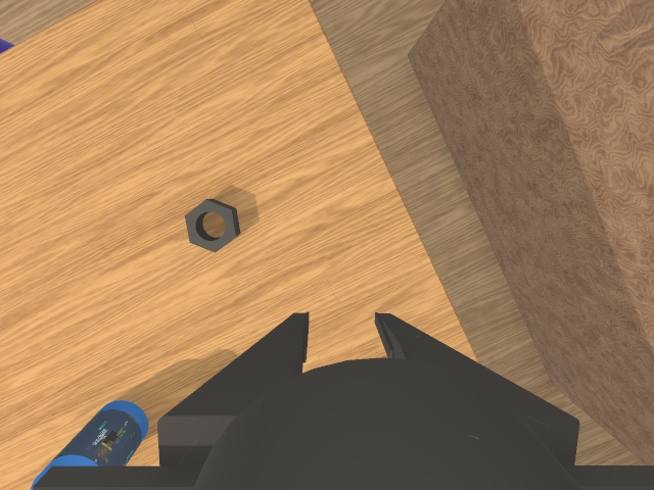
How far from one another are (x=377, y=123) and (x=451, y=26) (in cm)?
39.3

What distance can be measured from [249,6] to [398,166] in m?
0.978

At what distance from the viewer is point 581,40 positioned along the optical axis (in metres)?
0.546

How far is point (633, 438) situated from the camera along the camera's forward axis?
3.218ft

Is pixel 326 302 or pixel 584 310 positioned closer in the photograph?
pixel 326 302

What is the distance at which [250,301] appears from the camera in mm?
355

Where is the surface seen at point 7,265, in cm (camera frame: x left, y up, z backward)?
(27.9, -1.8, -34.4)

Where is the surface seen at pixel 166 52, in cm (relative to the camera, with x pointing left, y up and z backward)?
(13.1, 15.7, -32.0)

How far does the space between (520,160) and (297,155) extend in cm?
69.5

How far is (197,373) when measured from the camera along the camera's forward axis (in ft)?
1.195

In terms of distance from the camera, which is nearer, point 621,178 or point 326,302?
point 326,302

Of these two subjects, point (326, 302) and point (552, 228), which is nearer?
point (326, 302)

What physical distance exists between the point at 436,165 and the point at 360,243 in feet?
3.247

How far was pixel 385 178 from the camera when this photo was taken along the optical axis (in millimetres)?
340

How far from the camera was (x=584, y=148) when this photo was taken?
2.120 ft

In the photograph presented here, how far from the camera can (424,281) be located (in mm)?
355

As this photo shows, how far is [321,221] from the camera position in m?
0.344
